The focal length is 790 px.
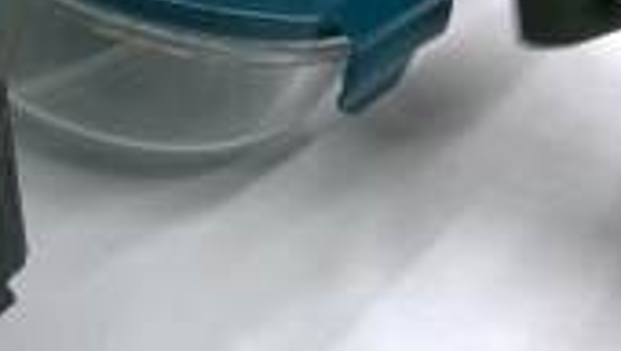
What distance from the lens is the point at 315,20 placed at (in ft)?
0.591

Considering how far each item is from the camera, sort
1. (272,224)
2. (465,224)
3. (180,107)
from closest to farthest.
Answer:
(180,107)
(272,224)
(465,224)

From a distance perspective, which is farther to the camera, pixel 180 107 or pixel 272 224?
pixel 272 224

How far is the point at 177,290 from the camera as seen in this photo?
0.688 ft

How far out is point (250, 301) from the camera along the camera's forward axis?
21.6 cm

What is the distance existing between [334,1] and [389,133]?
10.0 centimetres

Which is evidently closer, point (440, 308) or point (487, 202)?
point (440, 308)

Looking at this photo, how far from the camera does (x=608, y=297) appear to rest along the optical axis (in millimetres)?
269

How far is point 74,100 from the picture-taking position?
189mm

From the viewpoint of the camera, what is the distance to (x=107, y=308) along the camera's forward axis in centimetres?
20.0

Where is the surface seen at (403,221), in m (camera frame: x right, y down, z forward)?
(0.030, 0.014, 0.256)

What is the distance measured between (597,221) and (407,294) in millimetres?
97

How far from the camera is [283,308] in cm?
21.9

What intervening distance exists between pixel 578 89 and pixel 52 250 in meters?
0.242

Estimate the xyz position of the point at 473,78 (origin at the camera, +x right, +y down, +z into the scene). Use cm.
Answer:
(6.7, -4.0, 32.4)

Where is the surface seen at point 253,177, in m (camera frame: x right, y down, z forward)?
(-0.017, 0.000, 0.245)

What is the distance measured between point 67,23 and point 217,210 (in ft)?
0.258

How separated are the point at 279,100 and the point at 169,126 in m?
0.028

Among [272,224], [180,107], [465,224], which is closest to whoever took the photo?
[180,107]

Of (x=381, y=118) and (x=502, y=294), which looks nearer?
(x=502, y=294)

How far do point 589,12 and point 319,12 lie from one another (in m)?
0.063

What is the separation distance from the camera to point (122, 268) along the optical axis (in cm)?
20.8

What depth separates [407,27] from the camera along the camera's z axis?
0.651 feet
